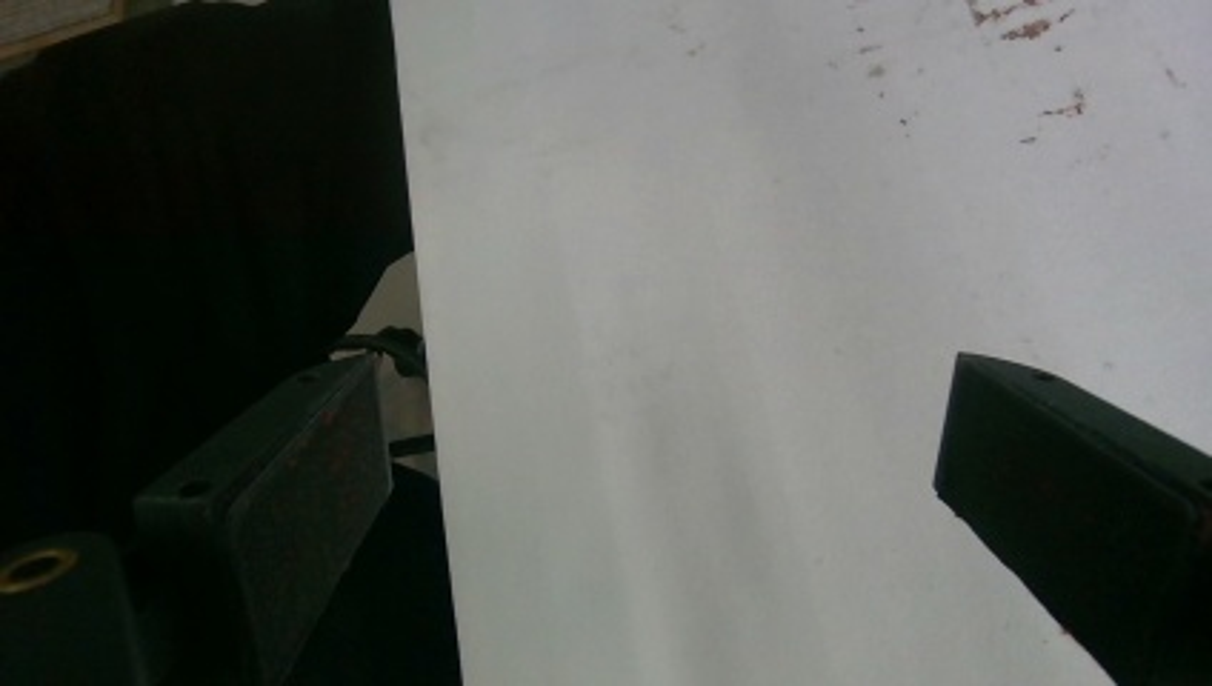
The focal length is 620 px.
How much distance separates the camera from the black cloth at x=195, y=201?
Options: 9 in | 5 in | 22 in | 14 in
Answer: 14 in
